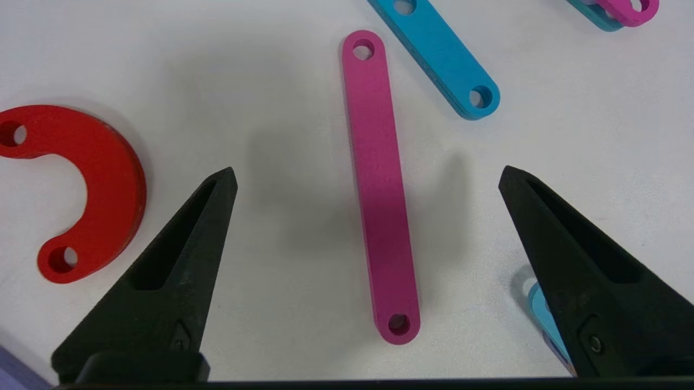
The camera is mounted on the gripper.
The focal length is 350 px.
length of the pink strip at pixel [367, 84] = 127 mm
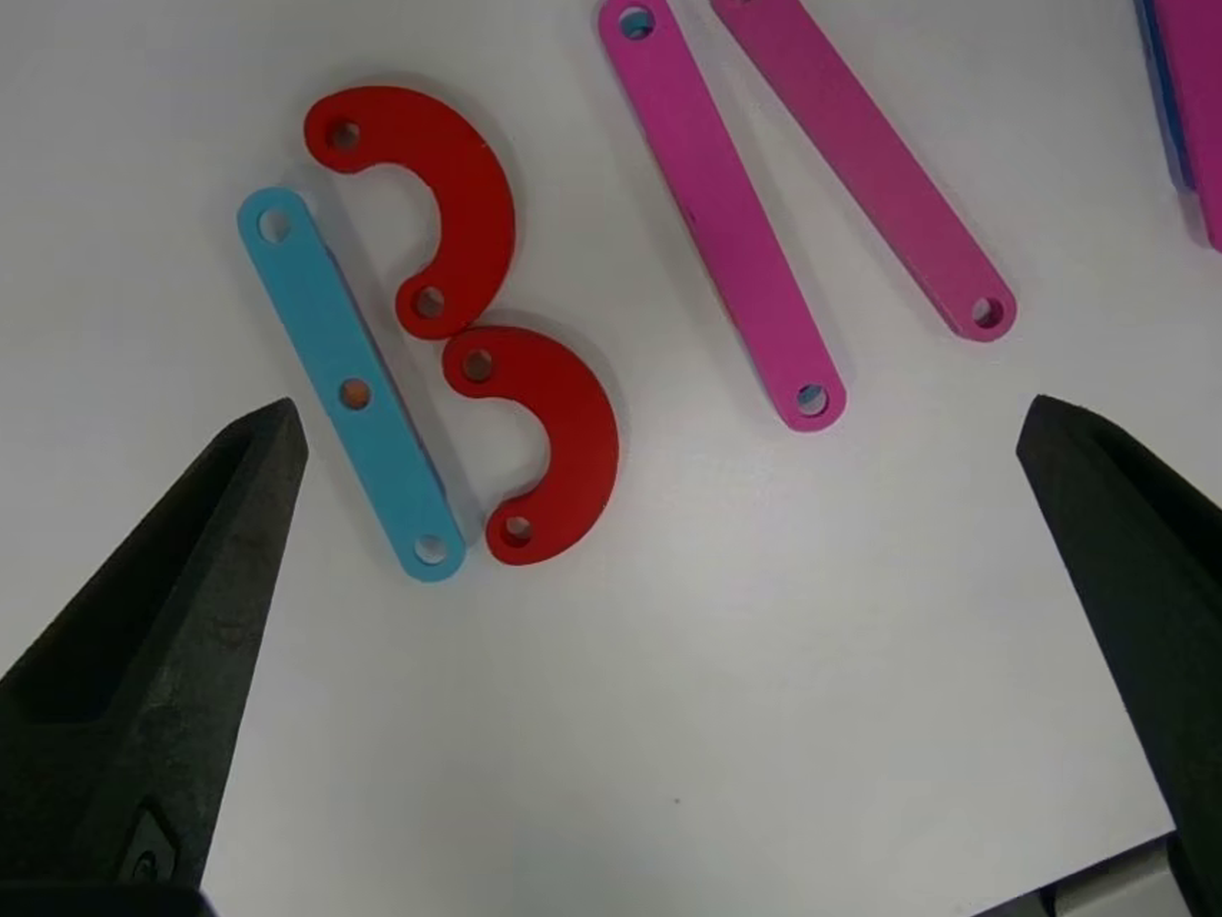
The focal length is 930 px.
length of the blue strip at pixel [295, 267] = 120 mm
